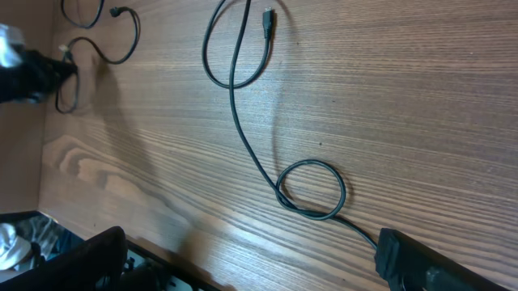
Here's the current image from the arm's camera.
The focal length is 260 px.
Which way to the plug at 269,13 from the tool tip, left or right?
Right.

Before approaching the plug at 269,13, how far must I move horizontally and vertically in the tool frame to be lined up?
Right 1.6 cm; up 8.8 cm.

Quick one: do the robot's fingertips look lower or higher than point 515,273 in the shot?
Higher.

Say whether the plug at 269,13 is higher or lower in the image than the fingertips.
Higher.

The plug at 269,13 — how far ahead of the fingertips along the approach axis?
Approximately 34.2 cm.

